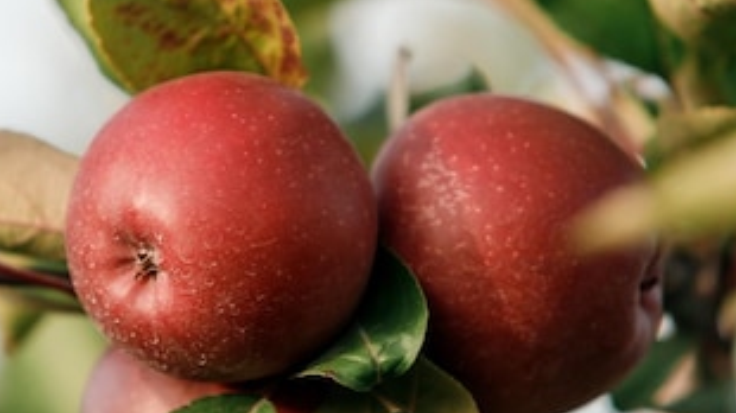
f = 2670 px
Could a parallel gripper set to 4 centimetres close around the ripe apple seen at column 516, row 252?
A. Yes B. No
B
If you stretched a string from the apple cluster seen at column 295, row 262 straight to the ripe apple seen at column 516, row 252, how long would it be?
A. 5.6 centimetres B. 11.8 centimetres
A
